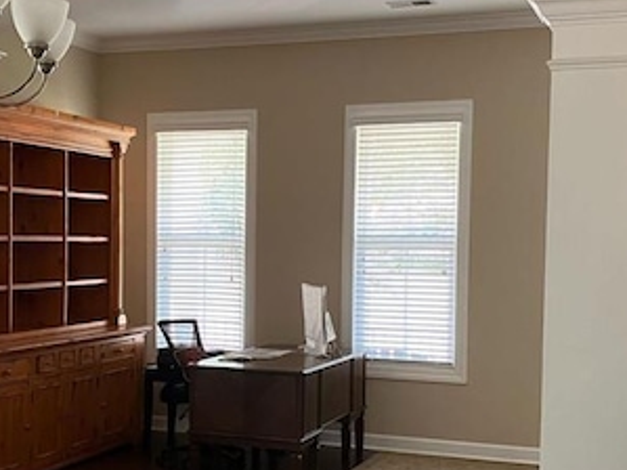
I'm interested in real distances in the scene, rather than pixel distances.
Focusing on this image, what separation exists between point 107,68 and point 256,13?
1.52 m

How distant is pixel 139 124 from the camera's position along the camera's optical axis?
8289 mm

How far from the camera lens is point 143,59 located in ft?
27.1

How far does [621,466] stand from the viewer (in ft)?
12.6

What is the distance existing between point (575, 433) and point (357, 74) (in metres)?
4.36

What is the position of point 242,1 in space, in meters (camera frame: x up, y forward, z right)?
(1.47, 7.00, -0.46)

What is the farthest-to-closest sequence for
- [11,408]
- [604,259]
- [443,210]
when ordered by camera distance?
[443,210], [11,408], [604,259]

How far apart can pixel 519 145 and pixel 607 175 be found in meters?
3.63

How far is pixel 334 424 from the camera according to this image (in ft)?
22.9

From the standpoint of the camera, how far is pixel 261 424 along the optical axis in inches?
251

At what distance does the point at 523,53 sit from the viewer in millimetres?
7437

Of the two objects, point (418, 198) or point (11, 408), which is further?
point (418, 198)

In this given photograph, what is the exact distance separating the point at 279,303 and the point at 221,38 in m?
1.97

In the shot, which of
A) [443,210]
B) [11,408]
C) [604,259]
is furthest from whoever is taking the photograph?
[443,210]

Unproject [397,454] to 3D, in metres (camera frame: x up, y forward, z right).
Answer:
(-1.51, 7.53, 0.58)

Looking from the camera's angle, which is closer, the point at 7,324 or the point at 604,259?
the point at 604,259

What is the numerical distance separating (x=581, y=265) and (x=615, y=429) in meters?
0.58

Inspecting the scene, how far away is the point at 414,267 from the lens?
768cm

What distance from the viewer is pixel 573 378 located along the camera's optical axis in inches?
152

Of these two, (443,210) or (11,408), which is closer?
(11,408)

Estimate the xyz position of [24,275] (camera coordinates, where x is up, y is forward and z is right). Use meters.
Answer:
(-0.26, 7.03, -1.90)

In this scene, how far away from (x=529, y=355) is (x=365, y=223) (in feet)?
4.74

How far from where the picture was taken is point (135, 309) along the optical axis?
838cm
